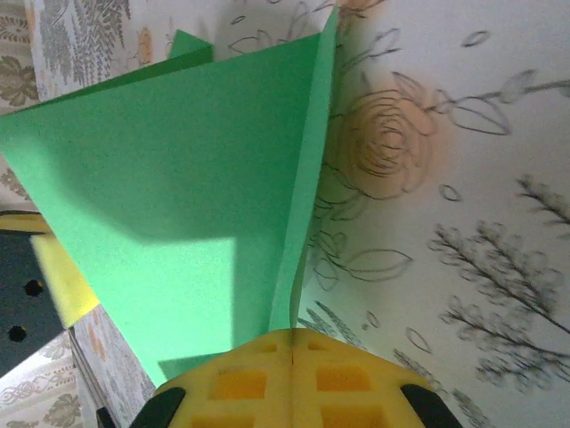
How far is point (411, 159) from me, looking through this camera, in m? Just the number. 0.079
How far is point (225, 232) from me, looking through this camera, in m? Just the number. 0.110
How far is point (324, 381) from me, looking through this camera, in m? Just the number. 0.071
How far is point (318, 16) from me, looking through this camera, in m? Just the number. 0.093
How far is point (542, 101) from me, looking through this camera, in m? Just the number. 0.059
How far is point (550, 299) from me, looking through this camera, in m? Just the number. 0.063
